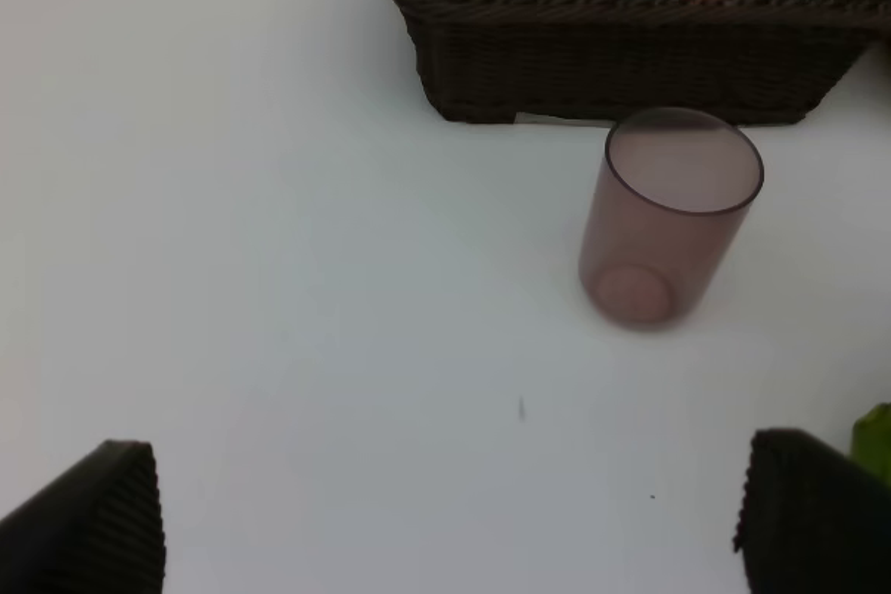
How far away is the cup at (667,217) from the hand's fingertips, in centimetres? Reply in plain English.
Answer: Measured from the fingertips, the cup at (667,217) is 27 cm away.
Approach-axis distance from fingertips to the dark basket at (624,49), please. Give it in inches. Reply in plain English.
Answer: Looking down the gripper's axis, the fingertips are behind the dark basket at (624,49) by 15 in.
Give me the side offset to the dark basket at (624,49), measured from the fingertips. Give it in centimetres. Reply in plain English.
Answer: The left/right displacement of the dark basket at (624,49) relative to the tool tip is 10 cm right.
